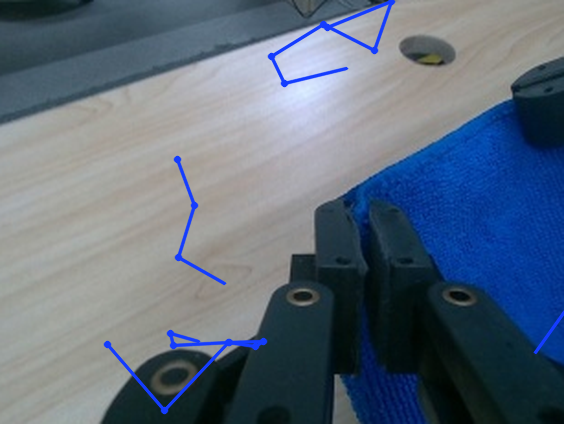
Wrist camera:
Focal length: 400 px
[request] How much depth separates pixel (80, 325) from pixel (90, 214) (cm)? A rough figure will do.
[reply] 4
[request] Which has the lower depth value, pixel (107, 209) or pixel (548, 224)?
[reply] pixel (548, 224)
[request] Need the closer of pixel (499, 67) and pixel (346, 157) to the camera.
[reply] pixel (346, 157)
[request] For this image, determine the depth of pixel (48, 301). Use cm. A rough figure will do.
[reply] 20
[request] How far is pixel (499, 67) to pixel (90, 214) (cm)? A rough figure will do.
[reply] 33
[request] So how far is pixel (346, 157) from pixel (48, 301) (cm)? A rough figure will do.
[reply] 18
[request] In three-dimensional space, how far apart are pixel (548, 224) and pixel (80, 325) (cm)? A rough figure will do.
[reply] 20
